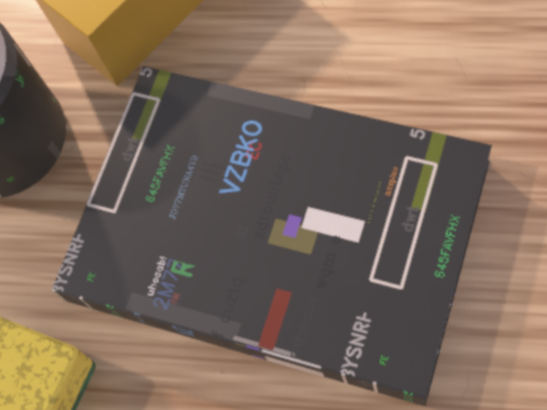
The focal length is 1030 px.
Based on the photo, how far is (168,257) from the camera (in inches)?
21.44

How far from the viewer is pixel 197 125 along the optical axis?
1.873 feet

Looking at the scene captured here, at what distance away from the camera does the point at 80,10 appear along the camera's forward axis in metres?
0.56

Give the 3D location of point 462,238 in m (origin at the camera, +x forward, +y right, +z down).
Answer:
(0.526, 0.096, 0.017)

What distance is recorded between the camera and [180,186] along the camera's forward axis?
1.833 ft

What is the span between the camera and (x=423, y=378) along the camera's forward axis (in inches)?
19.82

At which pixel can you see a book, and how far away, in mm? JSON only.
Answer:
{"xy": [279, 231], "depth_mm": 541}

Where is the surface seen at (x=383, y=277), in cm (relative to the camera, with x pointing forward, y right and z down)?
(52.4, 5.6, 3.7)

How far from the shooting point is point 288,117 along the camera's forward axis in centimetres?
56.5

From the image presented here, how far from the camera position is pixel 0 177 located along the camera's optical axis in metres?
0.57

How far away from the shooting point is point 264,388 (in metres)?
0.53
